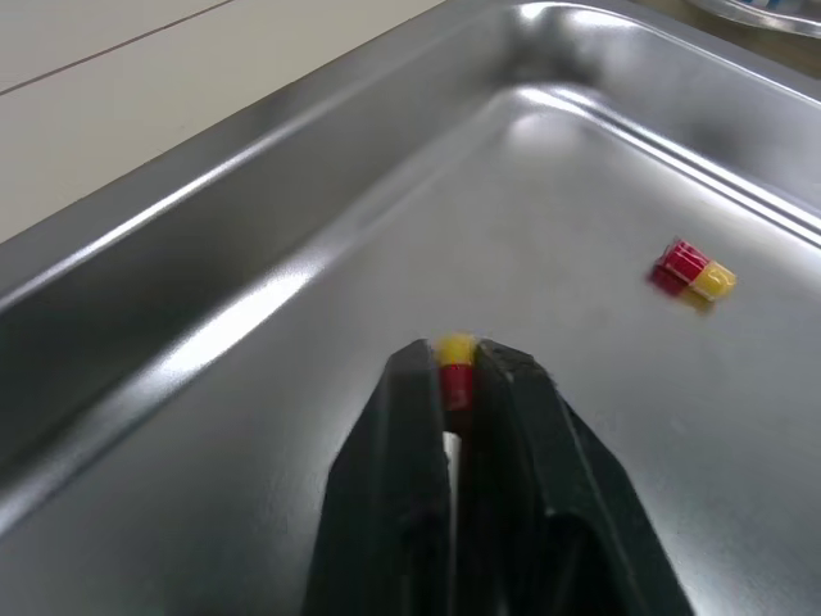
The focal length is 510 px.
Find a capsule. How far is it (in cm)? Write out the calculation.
Pixel: (683, 259)
Endpoints: (666, 251), (728, 291)
Size in the image = √((728 − 666)² + (291 − 251)²) = 74 px
Actual size ≈ 1.7 cm
Distance from the camera = focal length × actual size ÷ size in the image = 510 × 1.7 ÷ 74 = 11.7 cm
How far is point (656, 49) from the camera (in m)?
0.144
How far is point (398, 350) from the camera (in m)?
0.105
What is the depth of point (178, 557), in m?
0.082
